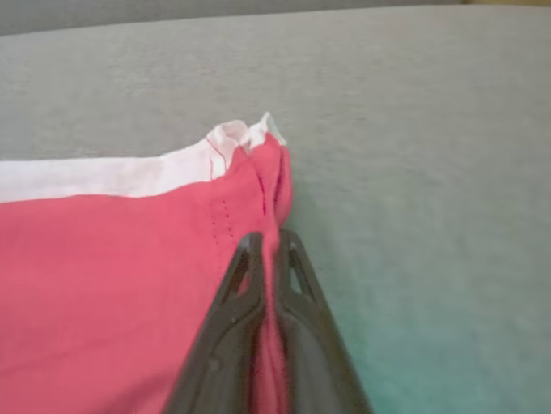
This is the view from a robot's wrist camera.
**Question:** Which one is more in the foreground, pixel <19, 170> or pixel <165, 56>?
**Answer:** pixel <19, 170>

**Question:** How much further from the camera does pixel <201, 84> appear to be than pixel <449, 407>? Measure in cm. Number only.
**Answer:** 9

**Question:** From the camera, how far is pixel <28, 142>? Measure in cm. Number only.
**Answer:** 19

**Question:** What distance separates pixel <513, 181> from the camera? Measure in cm. Number only.
**Answer:** 16

**Question:** From this vantage point, how far off is pixel <179, 117>? Measure in cm. Number only.
**Answer:** 19

**Question:** Pixel <165, 56> is how far from pixel <513, 181>? Measure in cm. Number only.
**Answer:** 19

